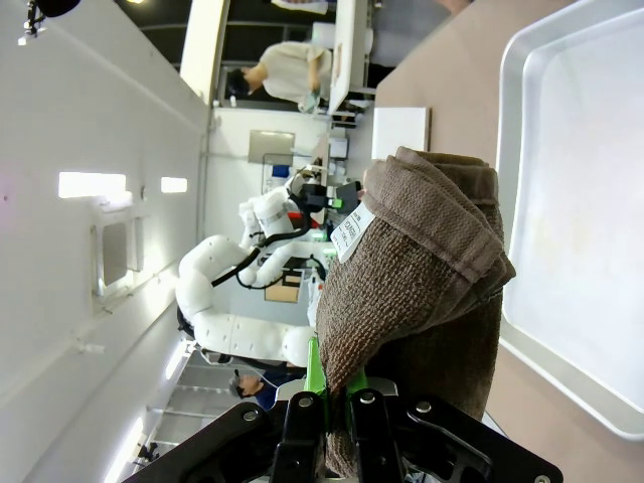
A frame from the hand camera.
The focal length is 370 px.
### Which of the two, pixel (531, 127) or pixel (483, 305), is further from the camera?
Pixel (531, 127)

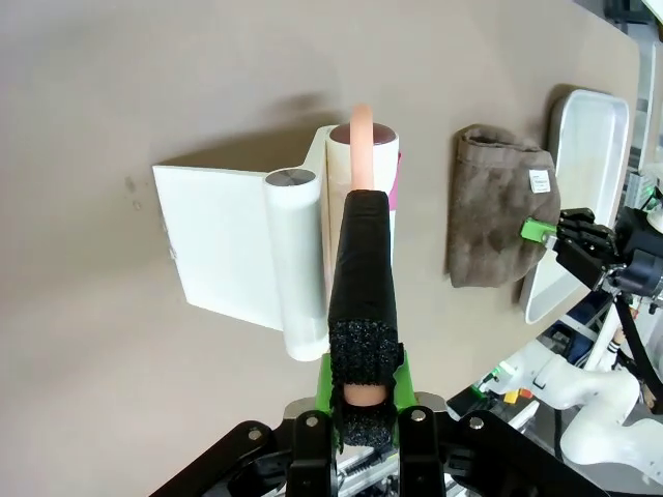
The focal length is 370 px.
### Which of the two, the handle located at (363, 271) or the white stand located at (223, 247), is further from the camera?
The white stand

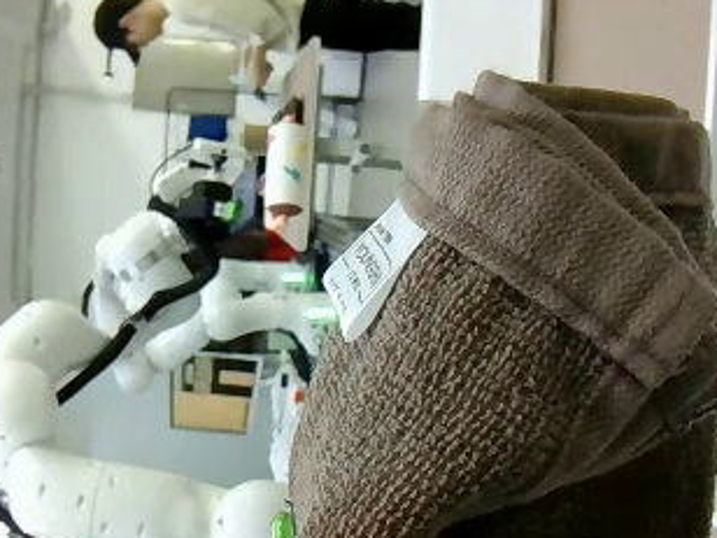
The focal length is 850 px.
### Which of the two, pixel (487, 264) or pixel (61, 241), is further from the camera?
Pixel (61, 241)

